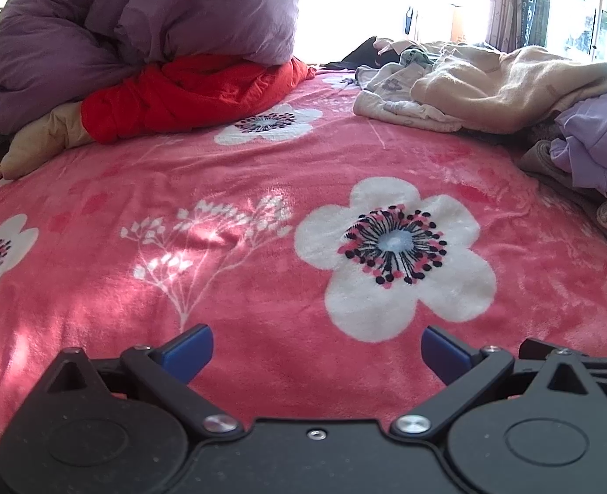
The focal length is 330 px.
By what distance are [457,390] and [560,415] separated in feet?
0.094

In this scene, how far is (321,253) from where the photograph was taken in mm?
331

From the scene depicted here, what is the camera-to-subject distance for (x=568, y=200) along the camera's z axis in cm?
40.7

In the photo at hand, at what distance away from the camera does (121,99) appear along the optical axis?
0.543 m

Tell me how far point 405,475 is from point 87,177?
23.45 inches

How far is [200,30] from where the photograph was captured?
0.520 m

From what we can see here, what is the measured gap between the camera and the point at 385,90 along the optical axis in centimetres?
66.8

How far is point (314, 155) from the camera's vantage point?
1.590 feet

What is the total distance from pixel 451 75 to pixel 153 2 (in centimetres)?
60.8

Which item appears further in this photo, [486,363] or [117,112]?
[117,112]

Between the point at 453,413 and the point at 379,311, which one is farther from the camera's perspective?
the point at 379,311

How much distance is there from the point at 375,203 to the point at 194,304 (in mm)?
240

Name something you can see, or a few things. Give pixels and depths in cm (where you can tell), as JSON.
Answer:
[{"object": "red quilt", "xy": [193, 96], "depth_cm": 55.6}, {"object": "white patterned garment", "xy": [399, 100]}, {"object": "beige sweater", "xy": [505, 87], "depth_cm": 48.5}, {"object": "purple duvet", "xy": [141, 26], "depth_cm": 49.9}]

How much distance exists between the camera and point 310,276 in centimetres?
30.8

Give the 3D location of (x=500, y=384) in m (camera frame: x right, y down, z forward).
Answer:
(0.057, 0.040, 0.076)

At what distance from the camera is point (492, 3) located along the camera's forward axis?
1.488 m

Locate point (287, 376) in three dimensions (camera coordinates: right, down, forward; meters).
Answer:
(-0.012, 0.095, 0.230)

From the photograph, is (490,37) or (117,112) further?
(490,37)
